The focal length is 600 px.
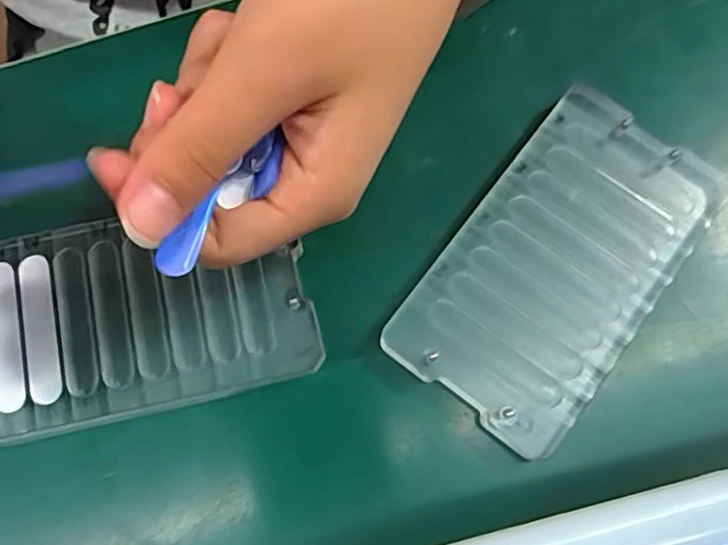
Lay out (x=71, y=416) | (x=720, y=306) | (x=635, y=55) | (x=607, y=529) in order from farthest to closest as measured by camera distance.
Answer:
(x=635, y=55), (x=720, y=306), (x=71, y=416), (x=607, y=529)

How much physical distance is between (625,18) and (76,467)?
0.271m

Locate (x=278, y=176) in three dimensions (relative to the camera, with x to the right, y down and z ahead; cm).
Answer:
(-2.4, -2.6, 16.7)

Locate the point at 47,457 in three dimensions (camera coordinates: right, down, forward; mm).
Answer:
(-109, 64, 203)

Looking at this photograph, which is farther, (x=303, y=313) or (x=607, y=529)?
(x=303, y=313)

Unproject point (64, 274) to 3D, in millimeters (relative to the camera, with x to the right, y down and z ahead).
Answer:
(-104, 1, 208)

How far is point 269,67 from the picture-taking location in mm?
145

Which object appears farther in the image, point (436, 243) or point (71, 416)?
point (436, 243)

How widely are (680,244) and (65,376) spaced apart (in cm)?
21.7

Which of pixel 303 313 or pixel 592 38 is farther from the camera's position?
pixel 592 38

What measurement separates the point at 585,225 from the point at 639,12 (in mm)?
100

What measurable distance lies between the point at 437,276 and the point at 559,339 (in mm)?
46

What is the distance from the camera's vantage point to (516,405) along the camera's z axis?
0.198m

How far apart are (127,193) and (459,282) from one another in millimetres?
113

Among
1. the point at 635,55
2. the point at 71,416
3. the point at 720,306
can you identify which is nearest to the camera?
the point at 71,416

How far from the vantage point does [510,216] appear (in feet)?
0.712

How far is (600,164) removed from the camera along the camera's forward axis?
226mm

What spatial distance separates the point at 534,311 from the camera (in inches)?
8.19

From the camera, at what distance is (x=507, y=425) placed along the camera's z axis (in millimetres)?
196

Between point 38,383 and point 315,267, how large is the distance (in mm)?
101

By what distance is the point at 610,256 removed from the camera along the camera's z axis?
216 millimetres

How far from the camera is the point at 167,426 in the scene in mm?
205

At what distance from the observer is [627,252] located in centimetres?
21.6
